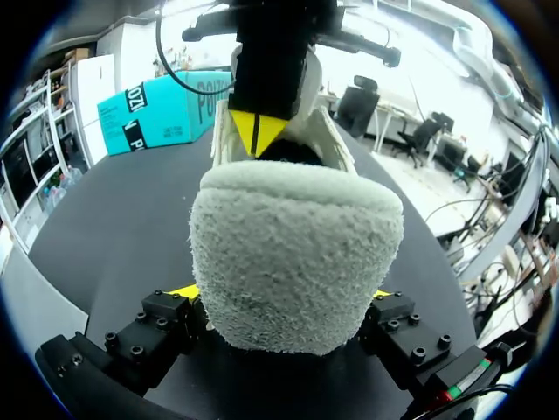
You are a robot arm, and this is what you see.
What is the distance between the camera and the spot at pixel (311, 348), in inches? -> Its depth is about 2.5 in.
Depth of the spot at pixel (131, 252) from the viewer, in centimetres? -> Estimated at 13.6 cm.
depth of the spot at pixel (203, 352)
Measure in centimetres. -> About 8.9 cm.
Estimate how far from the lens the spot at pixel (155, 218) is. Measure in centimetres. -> It's about 17.4 cm away.
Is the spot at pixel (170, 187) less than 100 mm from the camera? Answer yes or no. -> no
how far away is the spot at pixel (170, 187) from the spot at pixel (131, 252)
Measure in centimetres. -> Best guess: 11.0 cm.
